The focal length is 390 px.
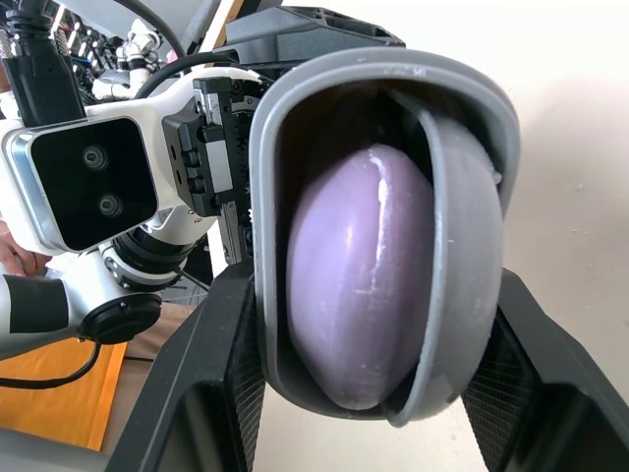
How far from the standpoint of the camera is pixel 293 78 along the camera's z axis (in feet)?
0.188

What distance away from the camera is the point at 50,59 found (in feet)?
0.402

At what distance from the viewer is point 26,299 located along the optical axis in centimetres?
30.1

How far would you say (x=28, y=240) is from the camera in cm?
12.5

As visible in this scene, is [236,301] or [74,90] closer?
[236,301]

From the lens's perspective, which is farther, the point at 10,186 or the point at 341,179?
the point at 10,186

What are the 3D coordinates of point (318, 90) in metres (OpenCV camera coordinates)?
(0.000, -0.022, 0.057)

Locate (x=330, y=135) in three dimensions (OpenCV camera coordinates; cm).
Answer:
(0.2, -1.7, 6.5)

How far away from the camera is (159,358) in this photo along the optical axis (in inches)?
2.43

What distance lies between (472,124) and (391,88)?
0.048 ft

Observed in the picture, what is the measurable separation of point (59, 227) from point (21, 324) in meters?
0.241

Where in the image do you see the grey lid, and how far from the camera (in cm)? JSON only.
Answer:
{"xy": [462, 247], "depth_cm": 5.4}

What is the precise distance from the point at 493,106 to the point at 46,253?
0.140 metres

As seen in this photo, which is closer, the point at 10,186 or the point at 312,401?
the point at 312,401

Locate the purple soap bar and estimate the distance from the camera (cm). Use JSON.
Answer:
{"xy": [359, 285], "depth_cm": 5.5}

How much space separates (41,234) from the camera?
12.2cm

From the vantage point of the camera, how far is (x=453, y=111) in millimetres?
62

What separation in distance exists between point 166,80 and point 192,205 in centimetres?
8.6

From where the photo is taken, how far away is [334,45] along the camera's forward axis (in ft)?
0.317
